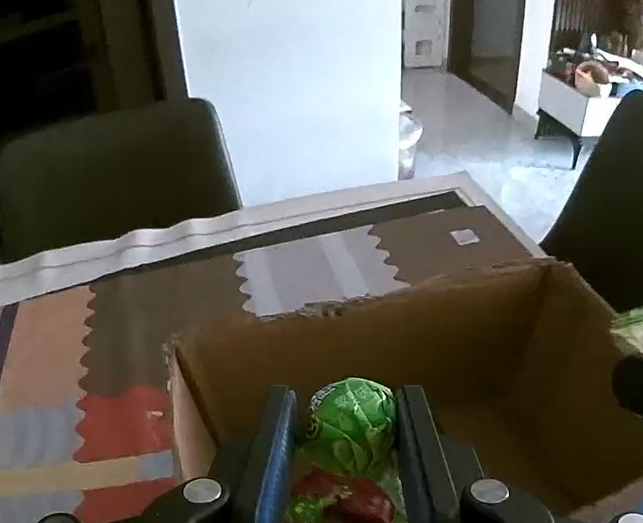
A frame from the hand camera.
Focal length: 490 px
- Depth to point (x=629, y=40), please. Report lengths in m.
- Around 2.038 metres
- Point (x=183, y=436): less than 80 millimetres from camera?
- No
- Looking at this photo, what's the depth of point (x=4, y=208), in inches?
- Around 24.3 inches
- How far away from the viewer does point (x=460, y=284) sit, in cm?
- Around 26.4 centimetres
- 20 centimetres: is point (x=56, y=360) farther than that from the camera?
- Yes
